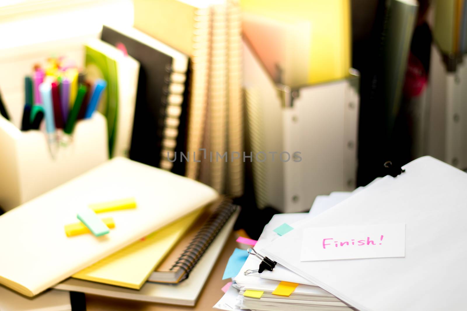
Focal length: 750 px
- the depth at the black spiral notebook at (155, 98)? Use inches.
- The camera is 41.6 in from the black spiral notebook at (155, 98).
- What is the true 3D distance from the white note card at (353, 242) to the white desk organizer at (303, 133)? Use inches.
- Estimated: 13.5 in.
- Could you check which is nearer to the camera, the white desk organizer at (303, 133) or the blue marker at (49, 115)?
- The blue marker is in front.
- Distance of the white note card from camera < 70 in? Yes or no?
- Yes.
